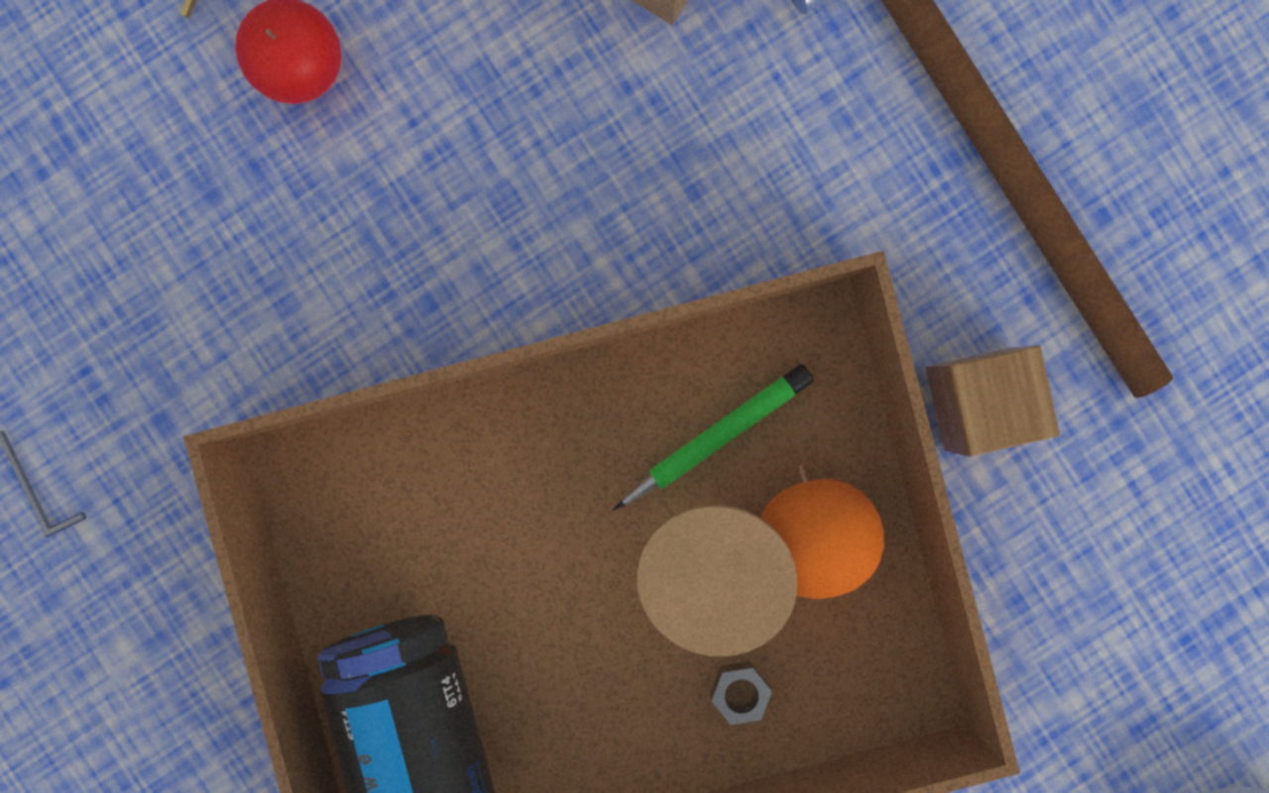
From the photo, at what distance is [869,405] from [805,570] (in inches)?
4.85

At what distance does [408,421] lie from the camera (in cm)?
67.7

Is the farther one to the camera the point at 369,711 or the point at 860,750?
the point at 860,750

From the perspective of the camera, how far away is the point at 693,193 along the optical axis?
678mm

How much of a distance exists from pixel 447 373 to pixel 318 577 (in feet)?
0.565

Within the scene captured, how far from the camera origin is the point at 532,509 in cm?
67.8

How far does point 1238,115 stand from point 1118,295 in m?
0.142

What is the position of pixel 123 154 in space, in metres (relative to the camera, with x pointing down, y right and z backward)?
(-0.150, -0.316, -0.678)

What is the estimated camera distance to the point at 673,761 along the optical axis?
681mm

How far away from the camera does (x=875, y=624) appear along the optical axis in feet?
2.229

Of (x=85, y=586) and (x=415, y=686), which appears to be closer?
(x=415, y=686)

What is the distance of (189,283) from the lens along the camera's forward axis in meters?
0.679

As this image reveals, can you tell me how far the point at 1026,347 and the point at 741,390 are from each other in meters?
0.168

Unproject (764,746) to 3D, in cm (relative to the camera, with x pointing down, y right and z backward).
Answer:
(21.8, 8.1, -68.1)

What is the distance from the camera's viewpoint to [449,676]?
2.046 feet

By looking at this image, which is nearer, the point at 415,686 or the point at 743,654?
the point at 415,686

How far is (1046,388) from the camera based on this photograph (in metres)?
0.627
